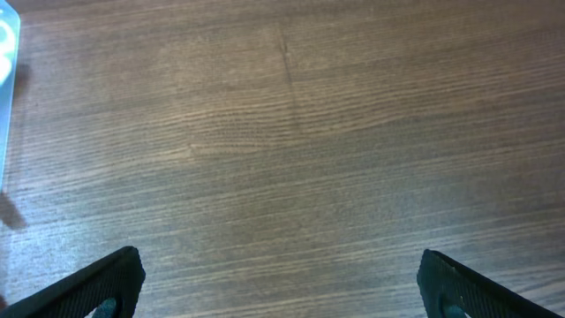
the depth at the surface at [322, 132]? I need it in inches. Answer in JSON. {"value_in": 7.7}
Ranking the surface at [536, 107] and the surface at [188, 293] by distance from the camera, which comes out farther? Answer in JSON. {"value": "surface at [536, 107]"}
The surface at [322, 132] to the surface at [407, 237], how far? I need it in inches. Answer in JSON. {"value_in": 3.4}
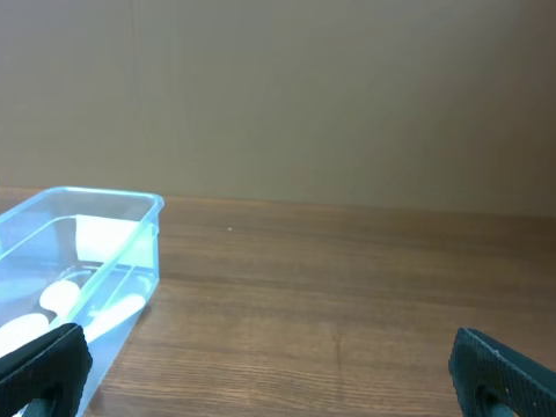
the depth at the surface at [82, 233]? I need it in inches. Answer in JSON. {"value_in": 16.3}
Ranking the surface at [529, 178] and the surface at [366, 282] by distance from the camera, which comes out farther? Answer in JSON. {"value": "surface at [529, 178]"}
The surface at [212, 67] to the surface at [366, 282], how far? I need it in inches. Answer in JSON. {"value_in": 14.5}
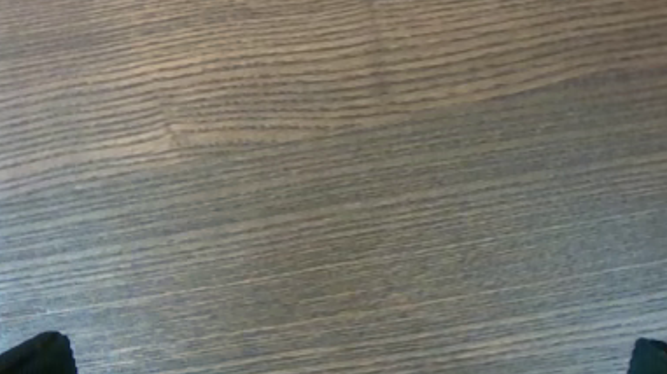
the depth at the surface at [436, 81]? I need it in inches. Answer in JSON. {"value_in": 7.6}
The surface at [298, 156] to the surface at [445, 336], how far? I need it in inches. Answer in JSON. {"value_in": 2.9}
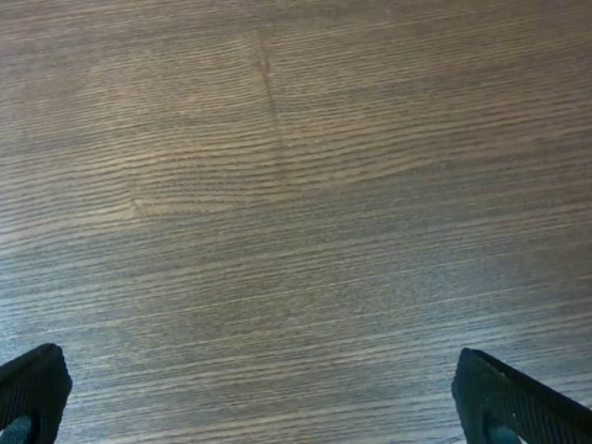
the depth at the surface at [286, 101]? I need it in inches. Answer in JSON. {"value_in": 8.3}
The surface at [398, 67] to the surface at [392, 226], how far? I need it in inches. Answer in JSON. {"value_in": 3.6}
